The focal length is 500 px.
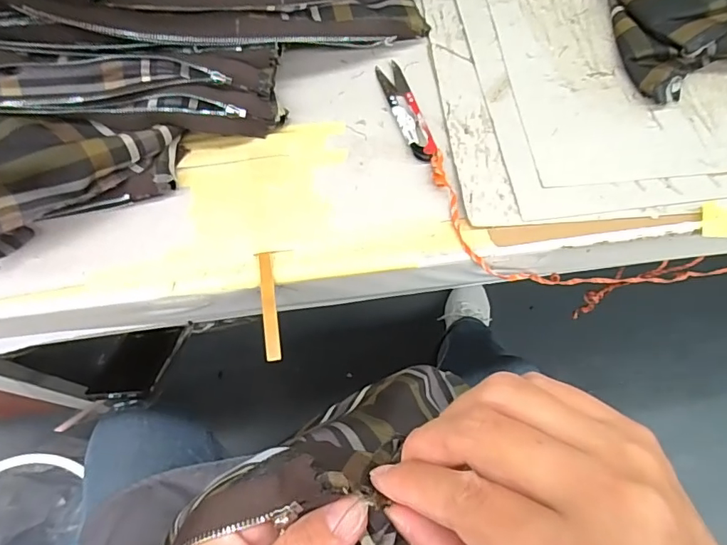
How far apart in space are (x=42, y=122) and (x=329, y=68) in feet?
0.743

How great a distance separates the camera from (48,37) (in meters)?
0.371

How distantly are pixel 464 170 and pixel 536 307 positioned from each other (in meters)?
0.793

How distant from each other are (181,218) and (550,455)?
0.310m

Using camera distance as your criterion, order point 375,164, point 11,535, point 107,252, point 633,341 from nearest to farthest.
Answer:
point 107,252 → point 375,164 → point 11,535 → point 633,341

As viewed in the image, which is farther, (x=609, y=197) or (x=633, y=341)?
(x=633, y=341)

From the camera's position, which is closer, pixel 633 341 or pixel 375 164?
pixel 375 164

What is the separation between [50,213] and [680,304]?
3.764ft

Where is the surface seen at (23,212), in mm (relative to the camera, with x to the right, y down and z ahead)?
(-227, -40, 333)

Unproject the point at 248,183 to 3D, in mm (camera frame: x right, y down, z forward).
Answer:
(-89, -69, 386)

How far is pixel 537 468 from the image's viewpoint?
149 millimetres

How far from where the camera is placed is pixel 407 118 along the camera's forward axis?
16.05 inches

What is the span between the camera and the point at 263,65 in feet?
1.280

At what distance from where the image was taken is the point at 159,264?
35.7cm

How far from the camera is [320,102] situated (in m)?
0.417

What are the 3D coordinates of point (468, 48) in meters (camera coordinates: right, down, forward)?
(0.094, -0.200, 0.444)

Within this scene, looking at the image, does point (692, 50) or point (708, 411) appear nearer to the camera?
point (692, 50)

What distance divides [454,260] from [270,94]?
0.628 ft

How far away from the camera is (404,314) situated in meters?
1.101

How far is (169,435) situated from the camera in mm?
573

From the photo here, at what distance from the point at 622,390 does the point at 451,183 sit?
91.2 centimetres

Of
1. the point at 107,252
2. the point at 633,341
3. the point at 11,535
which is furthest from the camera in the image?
the point at 633,341

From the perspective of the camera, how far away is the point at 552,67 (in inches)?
17.35
